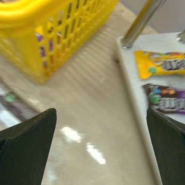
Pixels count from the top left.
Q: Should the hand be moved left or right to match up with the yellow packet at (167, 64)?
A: For the yellow packet at (167, 64), it's right.
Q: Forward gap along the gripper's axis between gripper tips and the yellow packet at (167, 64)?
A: 16.6 centimeters ahead.
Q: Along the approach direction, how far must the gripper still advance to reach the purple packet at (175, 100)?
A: 9.9 centimeters forward.
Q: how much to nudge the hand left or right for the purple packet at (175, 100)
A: 14.3 centimeters to the right, roughly.
